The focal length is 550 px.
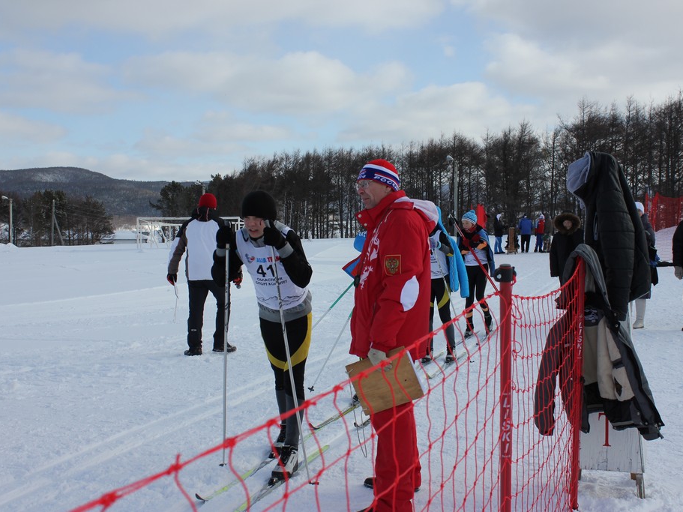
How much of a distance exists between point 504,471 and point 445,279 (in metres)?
3.95

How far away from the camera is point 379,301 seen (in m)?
2.86

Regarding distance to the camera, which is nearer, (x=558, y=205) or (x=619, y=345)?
(x=619, y=345)

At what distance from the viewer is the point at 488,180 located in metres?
44.7

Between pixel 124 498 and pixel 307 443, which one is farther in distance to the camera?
pixel 307 443

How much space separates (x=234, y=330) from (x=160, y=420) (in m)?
3.82

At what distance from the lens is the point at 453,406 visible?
4860 millimetres

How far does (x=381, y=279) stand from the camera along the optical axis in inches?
118

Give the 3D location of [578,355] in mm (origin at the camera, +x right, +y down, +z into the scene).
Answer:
(1315, 553, 2991)

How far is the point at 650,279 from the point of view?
302cm

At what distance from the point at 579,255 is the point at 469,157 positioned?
46737 millimetres

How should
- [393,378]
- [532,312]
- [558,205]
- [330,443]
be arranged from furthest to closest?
1. [558,205]
2. [532,312]
3. [330,443]
4. [393,378]

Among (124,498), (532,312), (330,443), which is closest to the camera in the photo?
(124,498)

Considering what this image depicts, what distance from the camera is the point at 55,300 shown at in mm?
10867

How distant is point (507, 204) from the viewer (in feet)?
135

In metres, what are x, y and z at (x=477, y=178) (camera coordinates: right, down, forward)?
(11.92, -6.81, 47.31)

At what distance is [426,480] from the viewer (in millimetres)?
3498

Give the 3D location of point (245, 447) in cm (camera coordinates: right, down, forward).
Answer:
(-70, 139, 398)

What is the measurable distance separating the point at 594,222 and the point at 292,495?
2436mm

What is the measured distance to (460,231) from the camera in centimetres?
693

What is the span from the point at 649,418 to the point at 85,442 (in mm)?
3822

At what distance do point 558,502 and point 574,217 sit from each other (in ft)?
15.9

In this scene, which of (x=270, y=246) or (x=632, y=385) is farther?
(x=270, y=246)
